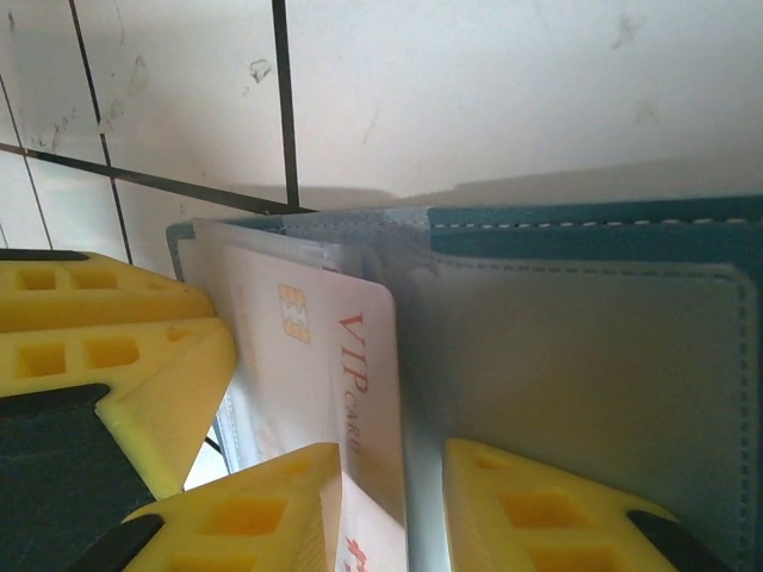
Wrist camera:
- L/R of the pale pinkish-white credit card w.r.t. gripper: Left
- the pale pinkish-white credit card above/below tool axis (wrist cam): Up by 2 centimetres
